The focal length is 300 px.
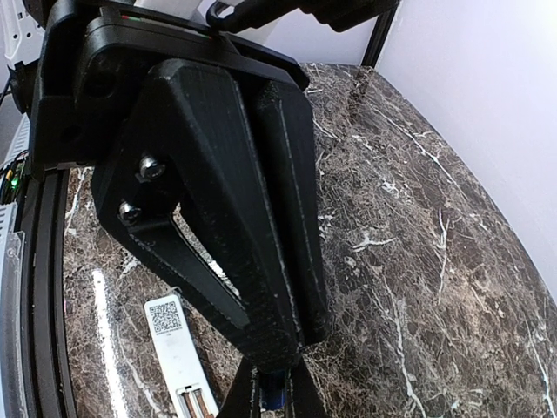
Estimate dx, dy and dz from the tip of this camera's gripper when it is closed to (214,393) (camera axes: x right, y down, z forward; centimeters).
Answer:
(-5.1, 11.5, 14.0)

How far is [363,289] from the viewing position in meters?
0.33

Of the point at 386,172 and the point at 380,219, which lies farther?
the point at 386,172

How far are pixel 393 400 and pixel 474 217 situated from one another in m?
0.34

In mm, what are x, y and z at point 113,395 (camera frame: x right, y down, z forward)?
(-146, 173, 214)

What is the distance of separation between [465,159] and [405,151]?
0.19 metres

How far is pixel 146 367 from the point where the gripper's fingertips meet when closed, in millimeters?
210

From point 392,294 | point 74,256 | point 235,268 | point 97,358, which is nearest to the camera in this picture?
point 235,268

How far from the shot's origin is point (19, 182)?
0.33 m

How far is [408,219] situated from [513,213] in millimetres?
288

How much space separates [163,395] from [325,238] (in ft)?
0.83

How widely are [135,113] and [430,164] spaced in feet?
1.80

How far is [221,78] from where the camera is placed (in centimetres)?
6.5

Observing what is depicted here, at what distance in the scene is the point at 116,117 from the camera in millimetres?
66

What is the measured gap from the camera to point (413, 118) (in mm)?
588

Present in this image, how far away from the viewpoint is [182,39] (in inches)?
2.53

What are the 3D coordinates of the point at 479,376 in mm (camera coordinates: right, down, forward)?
(261, 209, 269)

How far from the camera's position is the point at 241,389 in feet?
0.22

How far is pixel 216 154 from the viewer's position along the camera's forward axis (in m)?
0.06

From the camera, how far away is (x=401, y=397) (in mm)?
252

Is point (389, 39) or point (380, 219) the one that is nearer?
point (380, 219)

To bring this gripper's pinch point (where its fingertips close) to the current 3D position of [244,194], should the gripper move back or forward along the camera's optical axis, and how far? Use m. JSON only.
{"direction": "back", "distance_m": 0.029}

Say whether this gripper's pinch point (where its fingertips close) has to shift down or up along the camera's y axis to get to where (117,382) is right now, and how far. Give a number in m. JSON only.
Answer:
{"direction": "down", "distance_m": 0.110}

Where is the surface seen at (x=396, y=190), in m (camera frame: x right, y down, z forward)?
(0.196, -0.030, 0.436)

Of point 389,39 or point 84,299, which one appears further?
point 389,39

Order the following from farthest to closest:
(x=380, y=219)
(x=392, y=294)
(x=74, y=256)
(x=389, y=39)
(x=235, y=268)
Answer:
(x=389, y=39) → (x=380, y=219) → (x=392, y=294) → (x=74, y=256) → (x=235, y=268)

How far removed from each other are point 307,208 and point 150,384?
0.822ft
